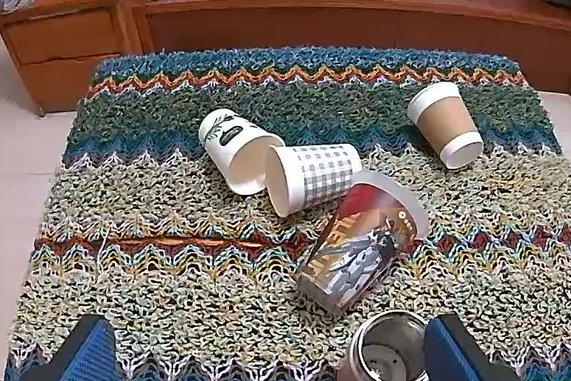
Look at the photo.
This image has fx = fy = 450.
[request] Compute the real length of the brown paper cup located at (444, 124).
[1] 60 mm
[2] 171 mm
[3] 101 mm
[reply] 3
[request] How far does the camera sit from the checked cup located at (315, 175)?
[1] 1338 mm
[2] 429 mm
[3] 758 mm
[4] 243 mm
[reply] 2
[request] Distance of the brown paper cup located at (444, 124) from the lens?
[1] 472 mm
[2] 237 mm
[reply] 1
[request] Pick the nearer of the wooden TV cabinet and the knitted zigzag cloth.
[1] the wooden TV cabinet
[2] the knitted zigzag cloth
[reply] 2
